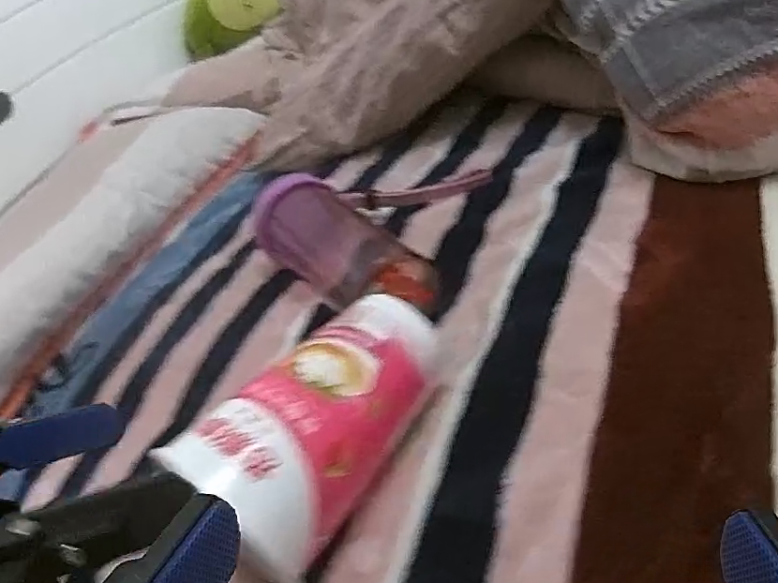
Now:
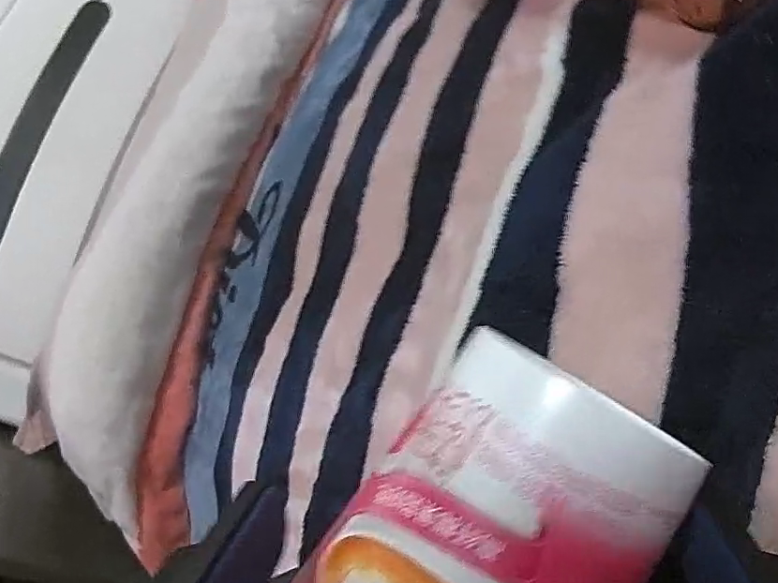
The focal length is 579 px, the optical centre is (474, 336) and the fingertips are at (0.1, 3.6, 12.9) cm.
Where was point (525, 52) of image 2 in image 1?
[281, 321]
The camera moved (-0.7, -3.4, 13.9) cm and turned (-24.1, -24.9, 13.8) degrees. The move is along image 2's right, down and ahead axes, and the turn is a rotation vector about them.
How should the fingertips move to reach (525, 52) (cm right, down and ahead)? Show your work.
Match in image 1: (281, 321)
Lens distortion: too large to triangulate
Depth ≈ 22.7 cm
Right of the camera ≈ 2.2 cm
Down from the camera ≈ -12.2 cm
From the fingertips = (right, down, depth) - fingertips = (2.2, -12.2, 22.7) - (0.1, 3.6, 12.9) = (2.1, -15.8, 9.8) cm
Would the fingertips close on that exact spot? no
